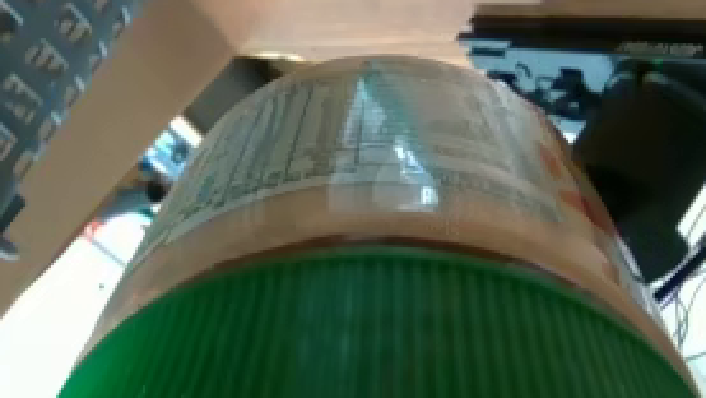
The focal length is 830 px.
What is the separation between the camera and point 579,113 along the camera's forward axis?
0.449 metres

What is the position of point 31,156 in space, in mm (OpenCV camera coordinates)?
(-167, -21, 435)

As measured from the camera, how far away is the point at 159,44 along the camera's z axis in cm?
80.0

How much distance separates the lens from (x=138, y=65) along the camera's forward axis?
79.3cm

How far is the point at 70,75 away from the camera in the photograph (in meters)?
0.439

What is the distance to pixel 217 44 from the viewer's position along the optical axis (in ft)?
2.761

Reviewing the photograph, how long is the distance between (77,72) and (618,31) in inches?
10.94

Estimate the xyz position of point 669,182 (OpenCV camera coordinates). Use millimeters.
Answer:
(135, -7, 351)

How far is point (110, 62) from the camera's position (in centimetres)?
78.6

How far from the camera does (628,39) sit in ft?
1.324

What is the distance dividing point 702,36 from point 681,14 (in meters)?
0.021

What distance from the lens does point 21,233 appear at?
791mm

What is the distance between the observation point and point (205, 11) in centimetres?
81.7

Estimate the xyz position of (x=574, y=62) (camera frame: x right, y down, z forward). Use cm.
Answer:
(11.4, -6.9, 42.8)

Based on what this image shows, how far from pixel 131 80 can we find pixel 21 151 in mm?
379
